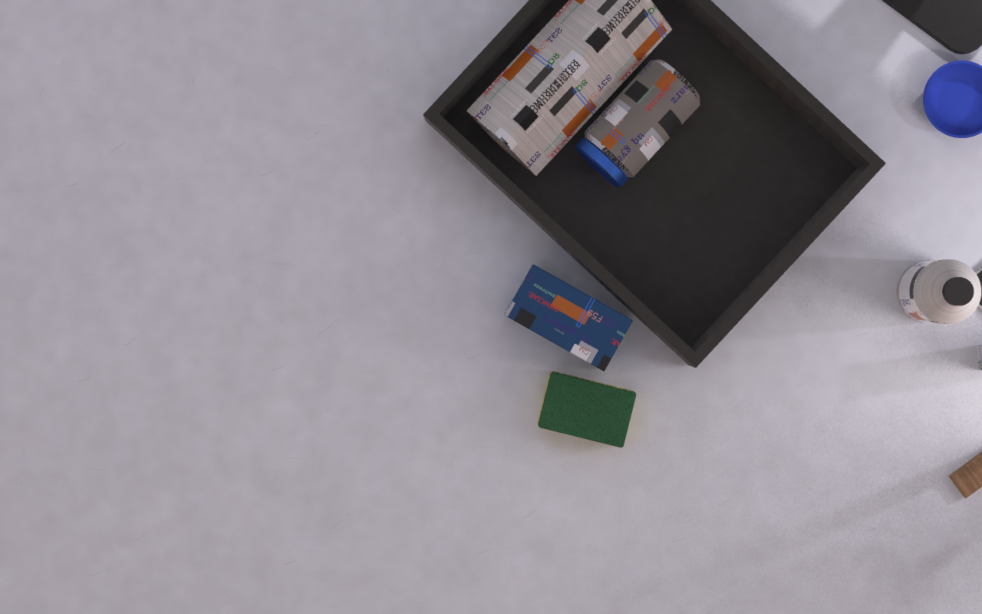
At what distance from the camera does the bottle at [939, 292] appear in metres? 2.01
depth from camera for the bowl at [955, 99]
Measure in metres. 2.13
Say the depth of the sponge at [586, 409]. Measure in metres. 2.10
Quick check: how far is the jar at [638, 122] from the surface at [970, 120] in metres? 0.38
How far from the camera would you say the jar at [638, 122] is in metres? 2.06
distance camera the surface at [526, 94]
Measure in metres. 2.04
What distance separates the surface at [944, 103] from the camera in metres? 2.13
What is the distance between the camera and the surface at [591, 130] in metres? 2.08
